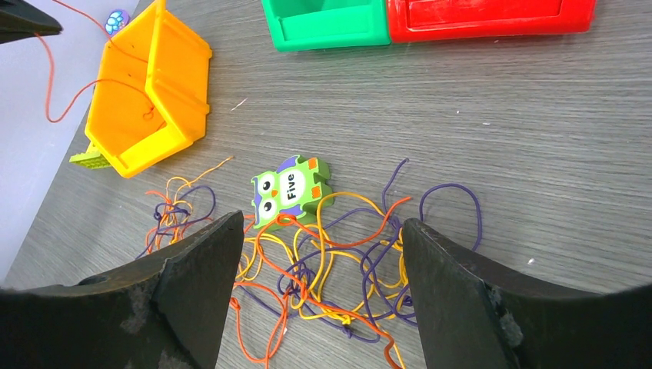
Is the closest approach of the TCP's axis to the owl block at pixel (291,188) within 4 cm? no
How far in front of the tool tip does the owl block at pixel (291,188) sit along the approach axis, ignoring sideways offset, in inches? 3.4 in
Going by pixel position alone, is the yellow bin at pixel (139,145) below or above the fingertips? above
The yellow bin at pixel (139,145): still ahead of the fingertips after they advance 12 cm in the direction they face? yes
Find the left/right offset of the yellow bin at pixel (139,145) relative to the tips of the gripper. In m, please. left by 0.208 m
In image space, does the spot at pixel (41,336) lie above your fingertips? no
